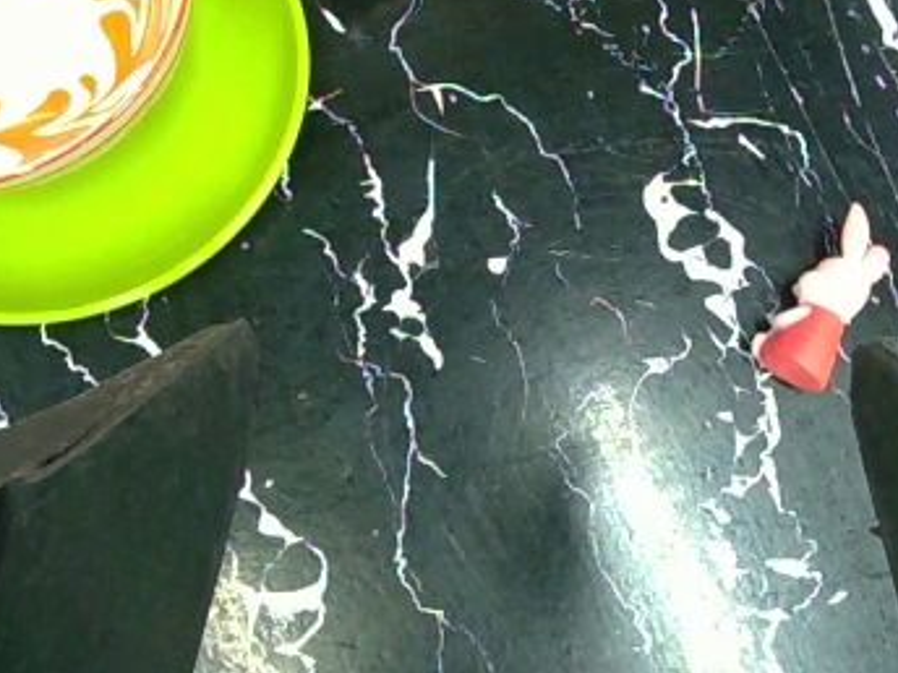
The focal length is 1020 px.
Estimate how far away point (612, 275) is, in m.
0.316
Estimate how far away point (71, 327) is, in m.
0.295
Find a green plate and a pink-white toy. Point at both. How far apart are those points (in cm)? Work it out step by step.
Green plate: pixel (79, 243), depth ≈ 29.7 cm
Pink-white toy: pixel (797, 348), depth ≈ 29.5 cm
Difference across the image ≈ 21.2 cm
Depth difference = 29.7 − 29.5 = 0.2 cm
Straight-line distance = √(difference across the image² + depth difference²) = √(21.2² + 0.2²) = 21.2 cm
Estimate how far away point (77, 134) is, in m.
0.253
